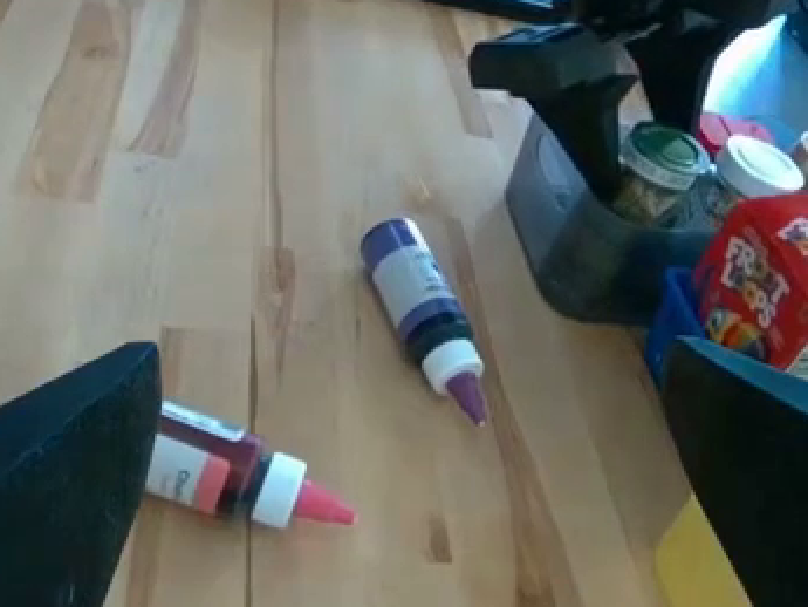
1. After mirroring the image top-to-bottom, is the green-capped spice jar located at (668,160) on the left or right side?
Right.
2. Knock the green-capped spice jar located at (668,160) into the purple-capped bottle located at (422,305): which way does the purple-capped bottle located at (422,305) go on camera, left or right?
Left.
